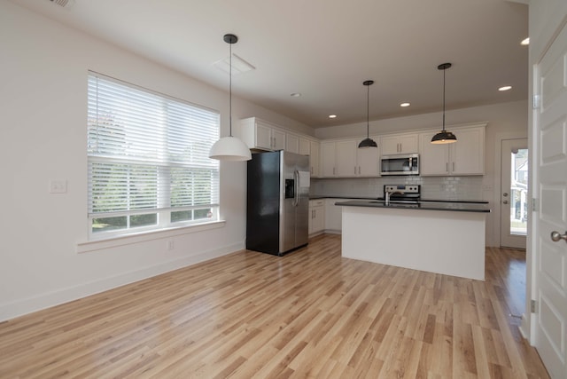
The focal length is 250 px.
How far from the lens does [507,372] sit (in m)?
1.60

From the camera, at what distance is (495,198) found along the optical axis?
15.8 feet

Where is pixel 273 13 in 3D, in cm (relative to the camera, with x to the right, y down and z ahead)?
(-9, -163, 231)

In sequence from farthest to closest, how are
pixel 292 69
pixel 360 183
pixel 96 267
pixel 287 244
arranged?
pixel 360 183, pixel 287 244, pixel 292 69, pixel 96 267

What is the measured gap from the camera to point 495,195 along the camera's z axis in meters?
4.80

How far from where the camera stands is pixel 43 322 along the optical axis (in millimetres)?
2158

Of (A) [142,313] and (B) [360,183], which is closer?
(A) [142,313]

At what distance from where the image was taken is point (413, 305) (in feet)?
8.21

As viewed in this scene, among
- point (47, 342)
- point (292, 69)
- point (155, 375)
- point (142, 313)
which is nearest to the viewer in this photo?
point (155, 375)

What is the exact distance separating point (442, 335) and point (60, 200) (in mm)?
3737

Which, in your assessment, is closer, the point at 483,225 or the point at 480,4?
the point at 480,4

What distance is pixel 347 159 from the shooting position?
20.0 ft

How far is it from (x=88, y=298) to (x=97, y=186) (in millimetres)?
1196

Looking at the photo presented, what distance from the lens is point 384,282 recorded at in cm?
310

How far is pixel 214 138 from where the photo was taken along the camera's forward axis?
13.5ft

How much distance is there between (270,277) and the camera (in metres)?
3.23

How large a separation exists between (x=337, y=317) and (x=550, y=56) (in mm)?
2482

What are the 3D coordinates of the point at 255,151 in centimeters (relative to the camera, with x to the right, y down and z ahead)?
(-54, -74, 480)

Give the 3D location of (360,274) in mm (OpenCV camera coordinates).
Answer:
(1036, 1150, 3357)

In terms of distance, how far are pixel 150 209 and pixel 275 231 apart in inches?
76.9

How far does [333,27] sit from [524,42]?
2.09m

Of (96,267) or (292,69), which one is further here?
(292,69)

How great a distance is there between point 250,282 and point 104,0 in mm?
3142
